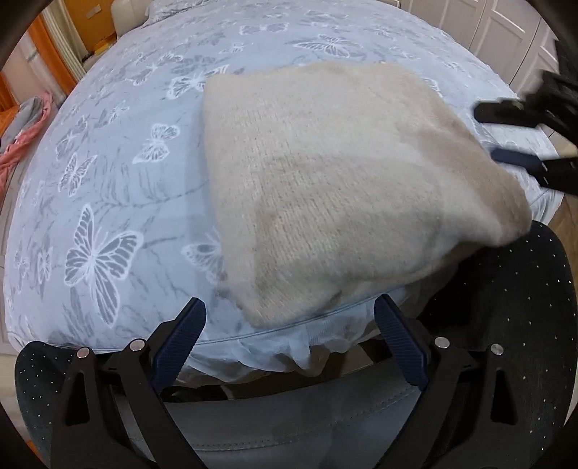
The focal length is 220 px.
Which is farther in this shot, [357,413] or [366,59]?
[366,59]

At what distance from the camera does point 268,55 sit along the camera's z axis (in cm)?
29.9

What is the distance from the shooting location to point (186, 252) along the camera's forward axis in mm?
182

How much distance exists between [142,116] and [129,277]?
0.255 meters

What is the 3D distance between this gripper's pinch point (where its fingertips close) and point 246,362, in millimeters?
121

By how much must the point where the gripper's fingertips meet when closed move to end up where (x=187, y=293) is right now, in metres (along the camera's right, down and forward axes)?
(-0.085, 0.016, 0.040)

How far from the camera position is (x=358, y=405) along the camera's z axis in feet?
0.428

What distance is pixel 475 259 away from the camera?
159 mm

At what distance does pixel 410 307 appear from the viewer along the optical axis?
7.87 inches

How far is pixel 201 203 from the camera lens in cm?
19.8

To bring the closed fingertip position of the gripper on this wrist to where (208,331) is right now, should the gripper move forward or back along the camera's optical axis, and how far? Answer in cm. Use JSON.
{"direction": "forward", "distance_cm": 3.5}

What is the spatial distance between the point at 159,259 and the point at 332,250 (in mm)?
158

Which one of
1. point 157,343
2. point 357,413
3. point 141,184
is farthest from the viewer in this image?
point 141,184

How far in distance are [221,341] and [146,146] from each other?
25.2cm

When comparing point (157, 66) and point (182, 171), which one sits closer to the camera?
point (182, 171)

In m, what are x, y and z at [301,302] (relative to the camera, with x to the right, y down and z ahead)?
(0.007, 0.037, 0.116)

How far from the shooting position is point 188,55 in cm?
33.7

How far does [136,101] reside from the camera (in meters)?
0.282

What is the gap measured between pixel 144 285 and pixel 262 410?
0.509ft

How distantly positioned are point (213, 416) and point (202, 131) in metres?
0.306

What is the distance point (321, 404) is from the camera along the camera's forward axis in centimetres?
14.1

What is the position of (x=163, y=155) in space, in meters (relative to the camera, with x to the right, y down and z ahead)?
(-0.149, -0.094, 0.223)

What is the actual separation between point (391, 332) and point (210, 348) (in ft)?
0.492

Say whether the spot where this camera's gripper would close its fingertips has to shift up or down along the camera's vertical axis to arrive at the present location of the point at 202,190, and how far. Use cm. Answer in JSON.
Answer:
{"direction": "up", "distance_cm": 7.8}

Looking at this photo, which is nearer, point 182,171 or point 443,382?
point 443,382

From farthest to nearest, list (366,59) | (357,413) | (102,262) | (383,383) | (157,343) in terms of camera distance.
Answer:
(366,59)
(102,262)
(383,383)
(357,413)
(157,343)

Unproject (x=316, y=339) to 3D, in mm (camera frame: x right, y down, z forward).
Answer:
(24, 91, 177)
